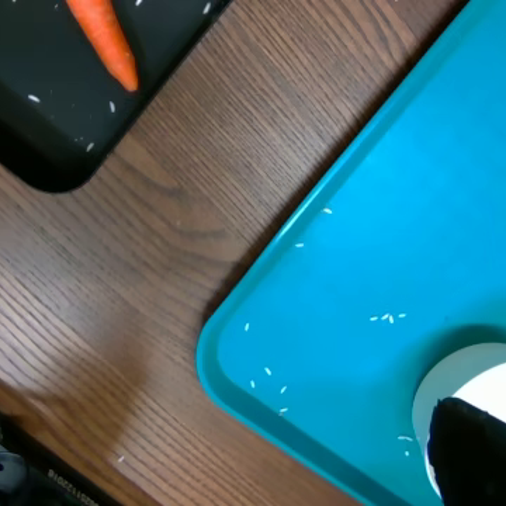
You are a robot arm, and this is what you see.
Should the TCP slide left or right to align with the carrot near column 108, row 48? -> left
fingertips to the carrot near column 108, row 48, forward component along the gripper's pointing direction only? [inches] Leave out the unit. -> 7.7
